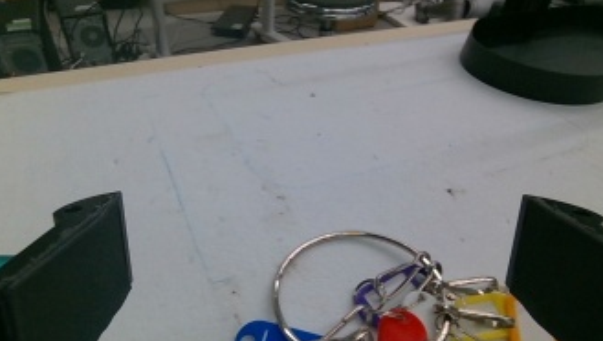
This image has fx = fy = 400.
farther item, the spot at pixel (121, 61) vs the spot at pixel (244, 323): the spot at pixel (121, 61)
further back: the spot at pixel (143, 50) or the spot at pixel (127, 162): the spot at pixel (143, 50)
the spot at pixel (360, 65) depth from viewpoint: 17.1 inches
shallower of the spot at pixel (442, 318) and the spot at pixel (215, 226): the spot at pixel (442, 318)
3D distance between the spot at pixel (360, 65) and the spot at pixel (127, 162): 10.5 inches
